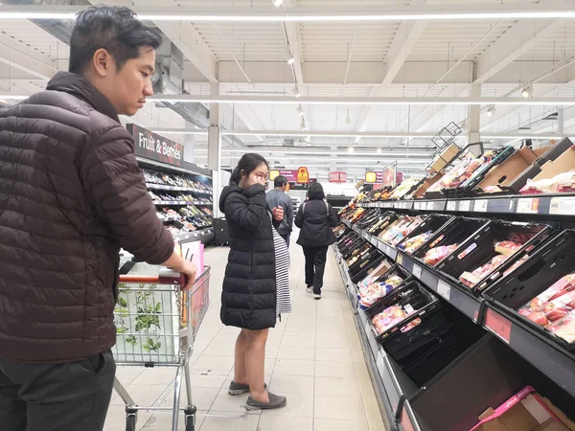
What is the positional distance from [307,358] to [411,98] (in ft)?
21.8

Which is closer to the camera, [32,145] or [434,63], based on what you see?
[32,145]

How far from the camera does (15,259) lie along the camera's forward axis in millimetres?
875

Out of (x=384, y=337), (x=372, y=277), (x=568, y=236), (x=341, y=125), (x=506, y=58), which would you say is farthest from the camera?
(x=341, y=125)

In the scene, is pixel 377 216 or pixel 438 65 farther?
pixel 438 65

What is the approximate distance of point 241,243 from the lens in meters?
2.38

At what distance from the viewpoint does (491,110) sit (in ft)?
31.6

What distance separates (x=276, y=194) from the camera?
241 inches

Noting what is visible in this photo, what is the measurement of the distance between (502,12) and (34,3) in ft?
20.8

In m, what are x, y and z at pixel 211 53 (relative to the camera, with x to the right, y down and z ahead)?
(-2.01, -4.28, 10.42)

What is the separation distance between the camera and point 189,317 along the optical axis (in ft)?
5.67

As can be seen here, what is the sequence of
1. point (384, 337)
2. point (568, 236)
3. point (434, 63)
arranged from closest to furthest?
point (568, 236) → point (384, 337) → point (434, 63)

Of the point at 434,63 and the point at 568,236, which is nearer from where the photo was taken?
the point at 568,236

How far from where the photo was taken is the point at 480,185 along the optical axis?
87.5 inches

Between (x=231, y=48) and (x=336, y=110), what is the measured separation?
5945mm

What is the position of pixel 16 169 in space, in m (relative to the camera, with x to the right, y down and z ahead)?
(-0.61, -0.10, 0.89)

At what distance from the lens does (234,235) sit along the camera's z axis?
2.41 meters

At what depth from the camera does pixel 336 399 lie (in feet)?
8.55

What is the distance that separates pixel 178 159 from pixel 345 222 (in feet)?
13.2

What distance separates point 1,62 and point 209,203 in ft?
22.1

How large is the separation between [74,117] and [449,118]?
655 inches

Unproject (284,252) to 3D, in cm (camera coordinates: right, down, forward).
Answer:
(-2, 26, 278)

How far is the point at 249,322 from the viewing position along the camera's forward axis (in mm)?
2311
